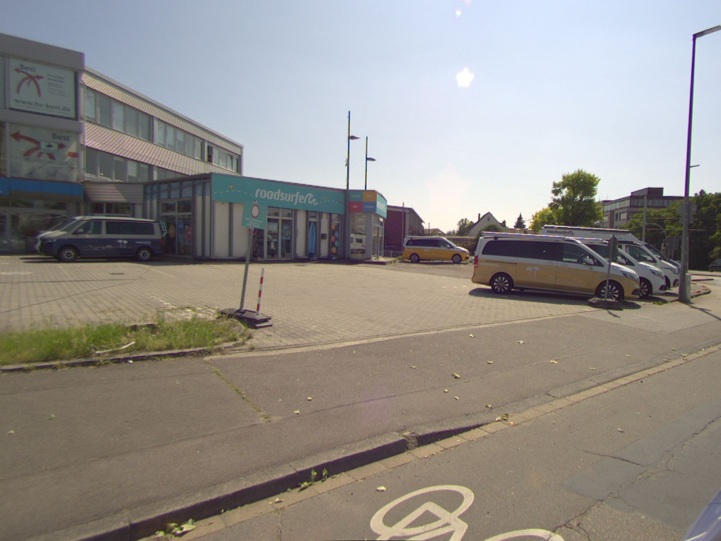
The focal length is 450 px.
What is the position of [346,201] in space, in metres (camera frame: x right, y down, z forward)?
(-0.86, -4.30, 28.86)

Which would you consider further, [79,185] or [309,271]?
[79,185]

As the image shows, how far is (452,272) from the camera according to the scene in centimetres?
2274

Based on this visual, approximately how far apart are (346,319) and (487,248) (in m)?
7.89

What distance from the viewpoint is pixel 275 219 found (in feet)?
92.0

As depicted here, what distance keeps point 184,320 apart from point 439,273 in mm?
16146

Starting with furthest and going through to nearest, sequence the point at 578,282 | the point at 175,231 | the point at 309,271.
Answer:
the point at 175,231 > the point at 309,271 > the point at 578,282

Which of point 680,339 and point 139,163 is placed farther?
point 139,163

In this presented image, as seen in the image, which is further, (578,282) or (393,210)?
(393,210)

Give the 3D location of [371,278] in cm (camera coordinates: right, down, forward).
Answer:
(44, 30, 1751)

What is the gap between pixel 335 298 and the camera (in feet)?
37.5

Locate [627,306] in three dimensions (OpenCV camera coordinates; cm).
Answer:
(755, 99, 1235)

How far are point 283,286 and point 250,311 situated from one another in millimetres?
4652

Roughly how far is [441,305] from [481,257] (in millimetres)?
4501

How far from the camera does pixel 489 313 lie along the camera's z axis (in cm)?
1012

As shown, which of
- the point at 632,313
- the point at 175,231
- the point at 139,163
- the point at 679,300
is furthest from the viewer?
the point at 139,163

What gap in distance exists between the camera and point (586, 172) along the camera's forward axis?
62.6 meters

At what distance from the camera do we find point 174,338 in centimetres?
569

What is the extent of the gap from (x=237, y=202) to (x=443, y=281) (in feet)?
38.8

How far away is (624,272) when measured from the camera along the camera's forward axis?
13.0m

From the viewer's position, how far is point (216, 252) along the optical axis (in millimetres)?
22430

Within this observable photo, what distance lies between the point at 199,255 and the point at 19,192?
10866 millimetres

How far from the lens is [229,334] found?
638cm
